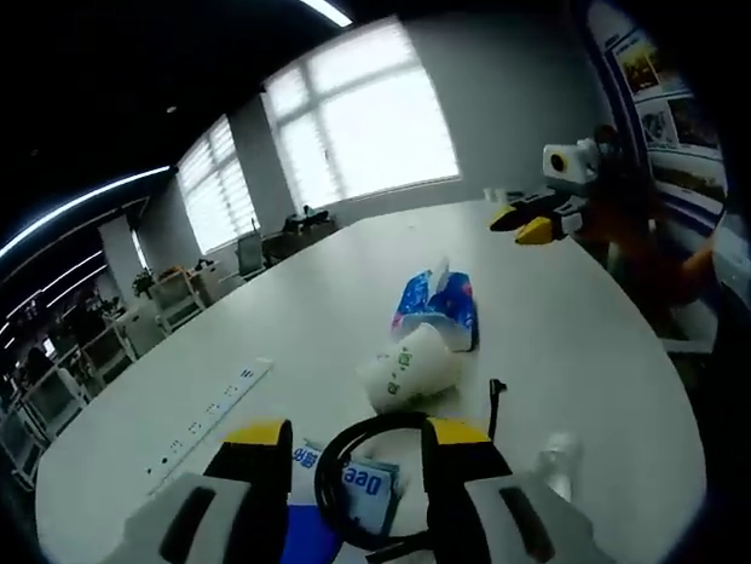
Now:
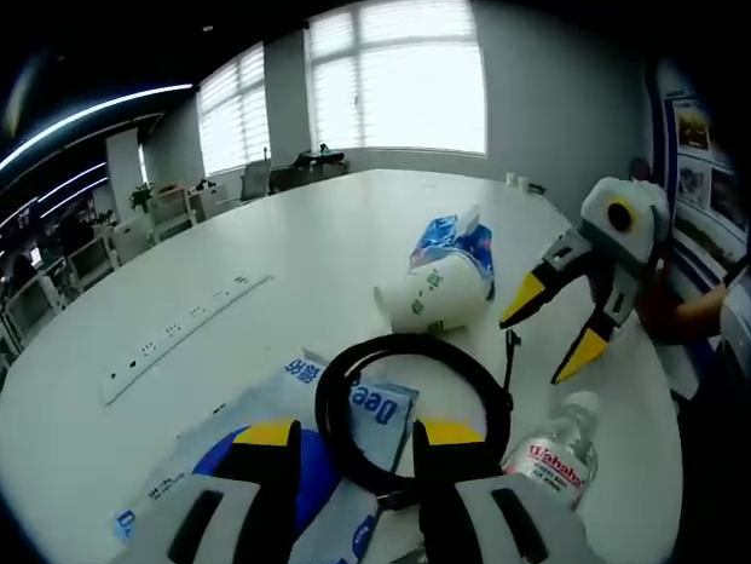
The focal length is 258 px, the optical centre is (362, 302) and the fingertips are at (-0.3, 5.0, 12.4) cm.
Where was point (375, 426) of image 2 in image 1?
[366, 497]
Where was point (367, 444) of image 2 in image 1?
[359, 513]
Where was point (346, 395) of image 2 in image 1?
[339, 476]
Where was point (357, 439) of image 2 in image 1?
[351, 510]
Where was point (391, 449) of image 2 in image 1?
[380, 515]
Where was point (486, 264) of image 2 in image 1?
[465, 314]
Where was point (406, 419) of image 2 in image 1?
[392, 489]
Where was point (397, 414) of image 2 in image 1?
[382, 487]
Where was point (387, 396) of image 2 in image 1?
[372, 473]
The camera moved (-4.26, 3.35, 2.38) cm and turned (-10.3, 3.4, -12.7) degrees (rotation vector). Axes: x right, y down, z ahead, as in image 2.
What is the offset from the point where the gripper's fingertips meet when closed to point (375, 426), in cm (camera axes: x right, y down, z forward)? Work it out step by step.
In image 1: (366, 497)
Lens distortion: too large to triangulate
Estimated depth ≈ 14.5 cm
Right of the camera ≈ 0.8 cm
Down from the camera ≈ 7.6 cm
From the fingertips = (right, down, depth) − fingertips = (0.8, 7.6, 14.5) − (-0.3, 5.0, 12.4) = (1.1, 2.6, 2.1) cm
Is that point where the fingertips would close? no
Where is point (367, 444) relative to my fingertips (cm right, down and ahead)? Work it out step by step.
In image 1: (359, 513)
Lens distortion: too large to triangulate
Estimated depth ≈ 13.5 cm
Right of the camera ≈ 0.3 cm
Down from the camera ≈ 8.3 cm
From the fingertips = (right, down, depth) − fingertips = (0.3, 8.3, 13.5) − (-0.3, 5.0, 12.4) = (0.6, 3.3, 1.1) cm
Is that point where the fingertips would close? no
